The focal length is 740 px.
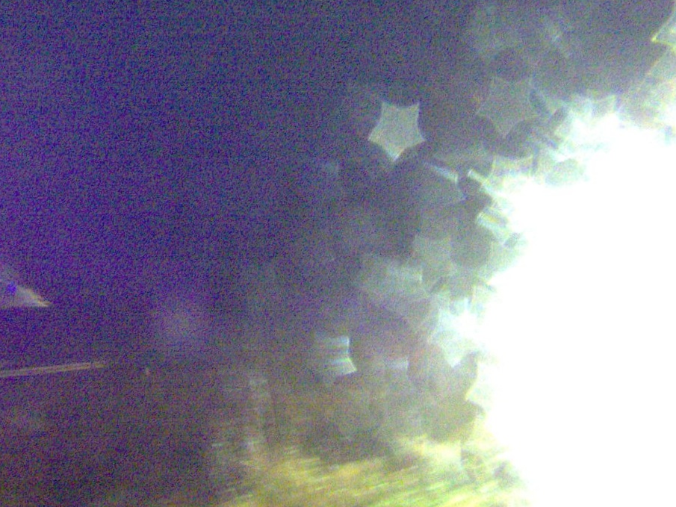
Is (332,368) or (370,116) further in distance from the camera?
(332,368)

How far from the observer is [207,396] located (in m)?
24.8

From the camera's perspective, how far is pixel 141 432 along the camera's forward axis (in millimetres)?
26403

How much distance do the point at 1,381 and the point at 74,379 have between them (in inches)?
134

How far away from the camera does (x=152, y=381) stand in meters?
30.2

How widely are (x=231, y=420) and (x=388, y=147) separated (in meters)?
17.9

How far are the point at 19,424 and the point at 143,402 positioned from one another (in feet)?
31.1

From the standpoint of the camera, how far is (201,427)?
21.9 m

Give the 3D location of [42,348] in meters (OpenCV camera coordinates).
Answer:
(-23.62, 7.30, 56.74)

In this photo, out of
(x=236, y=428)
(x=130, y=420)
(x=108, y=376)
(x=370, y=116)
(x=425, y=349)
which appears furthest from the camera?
(x=108, y=376)

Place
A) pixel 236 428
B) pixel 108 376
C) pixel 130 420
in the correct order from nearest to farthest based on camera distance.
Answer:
1. pixel 236 428
2. pixel 130 420
3. pixel 108 376

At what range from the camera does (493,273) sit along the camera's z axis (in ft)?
157

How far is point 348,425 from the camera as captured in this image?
15030mm

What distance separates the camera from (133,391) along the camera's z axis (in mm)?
30968

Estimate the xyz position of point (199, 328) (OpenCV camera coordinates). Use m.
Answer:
(-14.43, 7.49, 75.81)

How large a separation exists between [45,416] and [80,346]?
2791 centimetres

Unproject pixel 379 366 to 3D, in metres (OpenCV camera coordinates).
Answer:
(1.31, 3.57, 24.39)

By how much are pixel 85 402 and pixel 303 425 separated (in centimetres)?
1629

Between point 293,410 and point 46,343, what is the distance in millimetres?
47976

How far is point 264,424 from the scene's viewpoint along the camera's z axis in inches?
834

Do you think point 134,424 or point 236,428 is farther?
point 134,424

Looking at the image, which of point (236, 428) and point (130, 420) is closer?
point (236, 428)

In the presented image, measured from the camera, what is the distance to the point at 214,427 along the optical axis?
72.3 feet
